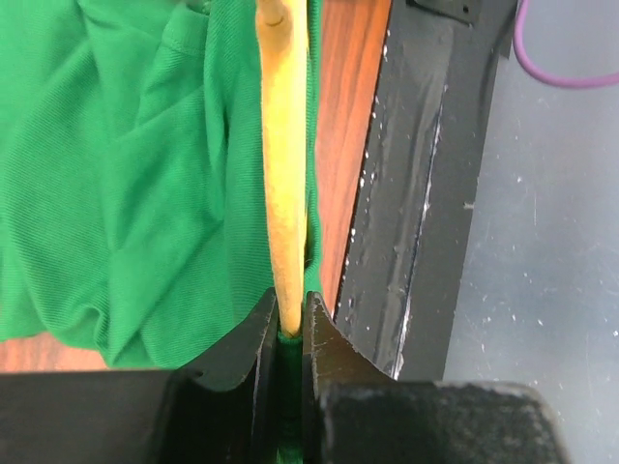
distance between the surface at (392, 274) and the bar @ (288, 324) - 22.4 centimeters
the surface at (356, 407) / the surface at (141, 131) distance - 23.3 centimeters
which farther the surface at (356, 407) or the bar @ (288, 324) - The bar @ (288, 324)
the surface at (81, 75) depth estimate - 22.7 centimeters
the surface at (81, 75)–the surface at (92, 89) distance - 0.9 centimeters
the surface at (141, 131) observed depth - 22.4 centimeters
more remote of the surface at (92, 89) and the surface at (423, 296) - The surface at (423, 296)
